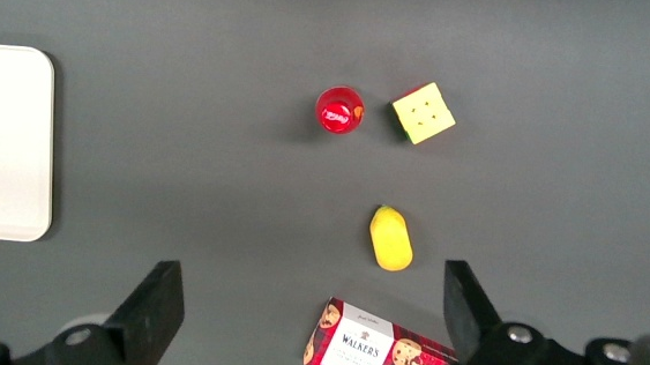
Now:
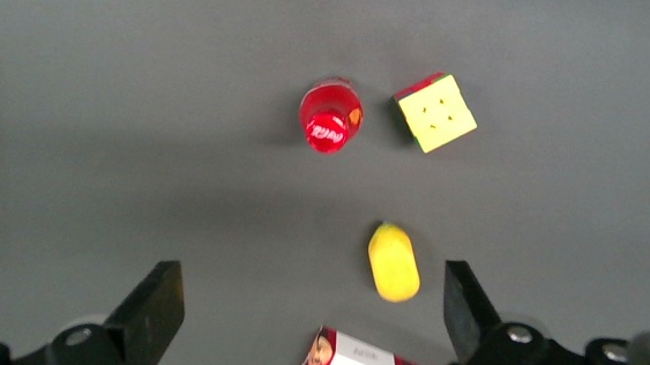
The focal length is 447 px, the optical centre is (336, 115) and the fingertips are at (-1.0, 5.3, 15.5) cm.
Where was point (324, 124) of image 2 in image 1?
[332, 117]
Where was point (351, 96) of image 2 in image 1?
[354, 96]
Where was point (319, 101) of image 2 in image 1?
[329, 98]
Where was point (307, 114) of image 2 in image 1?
[319, 113]
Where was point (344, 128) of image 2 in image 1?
[349, 122]
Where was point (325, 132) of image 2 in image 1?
[333, 123]
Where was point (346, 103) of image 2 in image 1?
[351, 101]
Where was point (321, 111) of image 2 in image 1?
[330, 108]
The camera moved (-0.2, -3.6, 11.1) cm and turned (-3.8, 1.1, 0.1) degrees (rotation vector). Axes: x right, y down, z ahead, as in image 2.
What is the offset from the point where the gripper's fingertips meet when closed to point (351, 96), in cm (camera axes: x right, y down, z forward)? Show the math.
Same point in image 1: (354, 96)
Lens distortion: small
With the camera's turn undone = (354, 96) rotated by (3.8, -1.1, -0.1) degrees = (345, 66)
Disparity in y = 66 - 96 = -30 px
Pixels from centre = 66 - 115 = -49 px
Depth = (focal length × move down - pixels from centre × move ahead) / disparity = (447 × (-3.6) - (-49) × 11.1) / (-30) = (-1609.2 - (-543.9)) / (-30) = -1065.3 / (-30) = 35.5 cm
Right of the camera = (x - centre x) × depth / focal length = (351 - 336) × 35.5 / 447 = 1.2 cm
Down from the camera = (y - centre y) × depth / focal length = (96 - 115) × 35.5 / 447 = -1.5 cm
Offset = (right, down, depth) - fingertips = (1.2, -1.5, 35.5) - (-1.0, 5.3, 15.5) = (2.2, -6.8, 20.0) cm
Is that point where the fingertips would close? no
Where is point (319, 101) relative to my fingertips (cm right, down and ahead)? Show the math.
Same point in image 1: (329, 98)
Lens distortion: small
With the camera's turn undone = (329, 98) rotated by (3.8, -1.1, -0.1) degrees = (320, 68)
Disparity in y = 68 - 101 = -33 px
Pixels from centre = 68 - 115 = -47 px
Depth = (focal length × move down - pixels from centre × move ahead) / disparity = (447 × (-3.6) - (-47) × 11.1) / (-33) = (-1609.2 - (-521.7)) / (-33) = -1087.5 / (-33) = 33.0 cm
Right of the camera = (x - centre x) × depth / focal length = (319 - 336) × 33.0 / 447 = -1.3 cm
Down from the camera = (y - centre y) × depth / focal length = (101 - 115) × 33.0 / 447 = -1.0 cm
Offset = (right, down, depth) - fingertips = (-1.3, -1.0, 33.0) - (-1.0, 5.3, 15.5) = (-0.3, -6.3, 17.5) cm
Is that point where the fingertips would close? no
